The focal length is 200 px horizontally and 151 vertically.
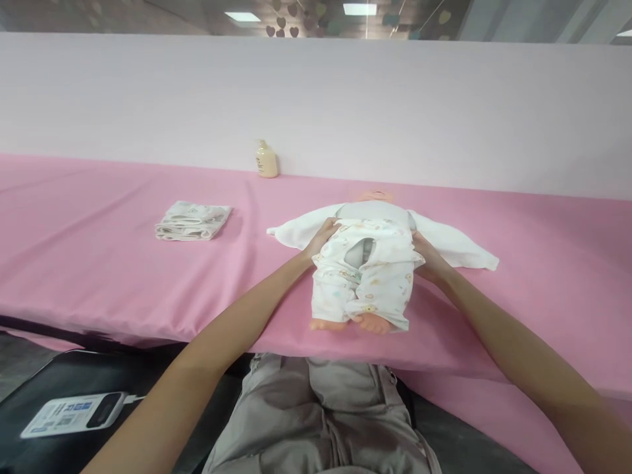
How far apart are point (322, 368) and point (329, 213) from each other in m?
0.425

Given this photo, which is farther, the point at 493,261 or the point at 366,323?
the point at 493,261

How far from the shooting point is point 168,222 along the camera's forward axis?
487 mm

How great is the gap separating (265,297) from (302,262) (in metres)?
0.093

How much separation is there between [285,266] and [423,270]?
0.242 meters

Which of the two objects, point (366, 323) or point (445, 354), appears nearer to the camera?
point (366, 323)

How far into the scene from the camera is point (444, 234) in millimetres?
419

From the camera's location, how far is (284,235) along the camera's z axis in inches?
18.88

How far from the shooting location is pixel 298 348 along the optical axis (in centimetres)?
28.6

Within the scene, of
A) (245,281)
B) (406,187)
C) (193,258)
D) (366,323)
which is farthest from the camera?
(406,187)

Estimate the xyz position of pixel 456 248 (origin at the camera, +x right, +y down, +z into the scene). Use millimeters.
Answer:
(285, 30, 401)

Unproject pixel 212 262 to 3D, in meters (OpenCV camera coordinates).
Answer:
(-0.213, 0.069, 0.435)

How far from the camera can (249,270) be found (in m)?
0.414

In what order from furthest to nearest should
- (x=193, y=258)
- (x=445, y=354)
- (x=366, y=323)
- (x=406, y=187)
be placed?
1. (x=406, y=187)
2. (x=193, y=258)
3. (x=445, y=354)
4. (x=366, y=323)

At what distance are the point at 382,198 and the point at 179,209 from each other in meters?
0.492

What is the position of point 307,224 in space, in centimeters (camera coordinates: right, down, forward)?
(-2.0, -3.7, 47.9)

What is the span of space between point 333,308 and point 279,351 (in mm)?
111

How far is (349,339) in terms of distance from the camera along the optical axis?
11.46 inches

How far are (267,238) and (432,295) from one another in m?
0.383

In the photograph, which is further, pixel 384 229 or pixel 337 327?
pixel 384 229

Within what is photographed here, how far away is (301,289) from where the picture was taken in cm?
33.7

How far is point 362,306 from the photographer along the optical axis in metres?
0.247

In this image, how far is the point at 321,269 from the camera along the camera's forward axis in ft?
1.040
